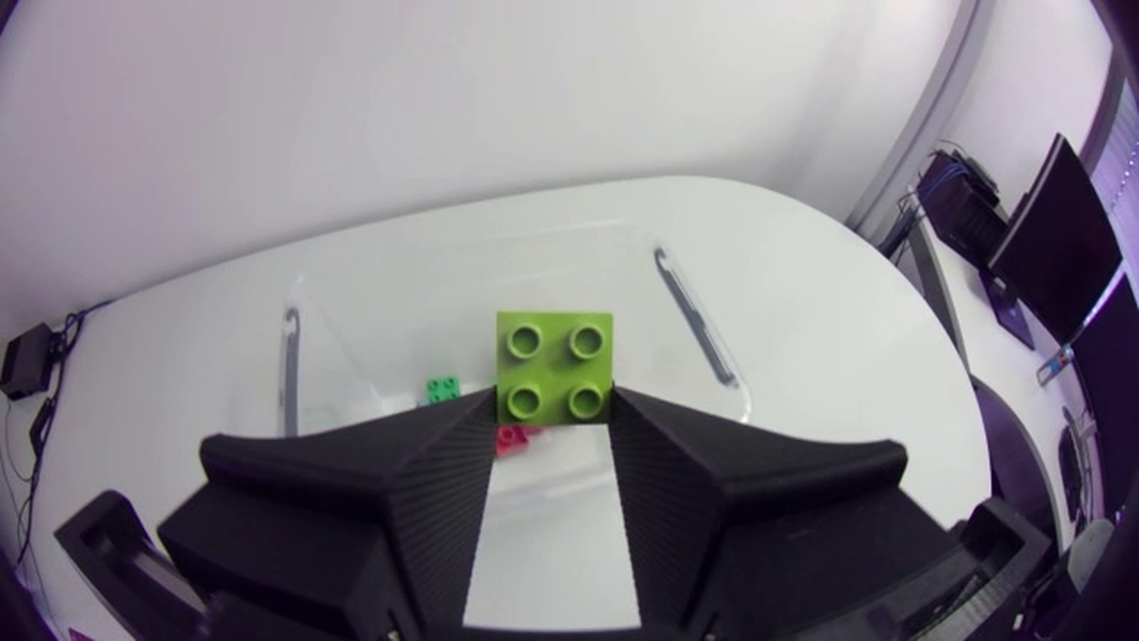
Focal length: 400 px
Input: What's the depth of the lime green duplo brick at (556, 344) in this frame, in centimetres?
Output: The lime green duplo brick at (556, 344) sits about 10.1 centimetres away.
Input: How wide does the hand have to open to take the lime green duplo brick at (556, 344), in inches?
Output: About 1.1 inches, judging by the image.
